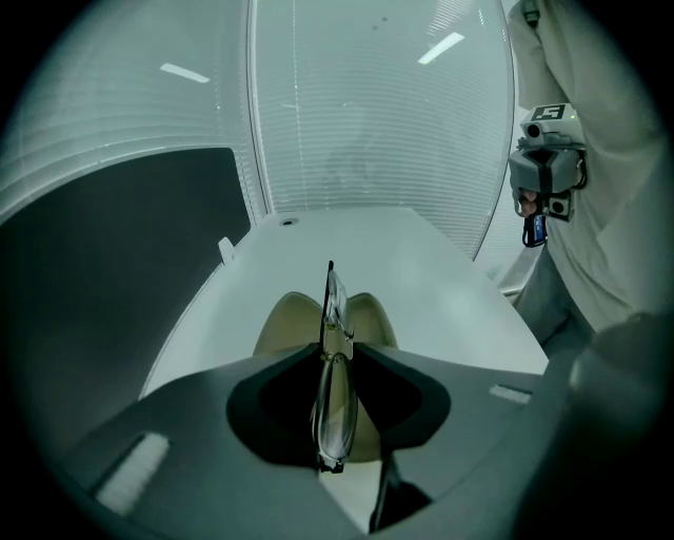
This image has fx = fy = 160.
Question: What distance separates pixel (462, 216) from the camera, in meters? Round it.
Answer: 0.67 m.

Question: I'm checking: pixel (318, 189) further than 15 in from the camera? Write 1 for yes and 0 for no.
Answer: 1

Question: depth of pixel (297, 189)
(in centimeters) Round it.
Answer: 60 cm.

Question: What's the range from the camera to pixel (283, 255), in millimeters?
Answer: 350 mm.

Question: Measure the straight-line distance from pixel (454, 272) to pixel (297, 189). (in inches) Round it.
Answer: 24 in.

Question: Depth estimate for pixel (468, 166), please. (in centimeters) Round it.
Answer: 52 cm.

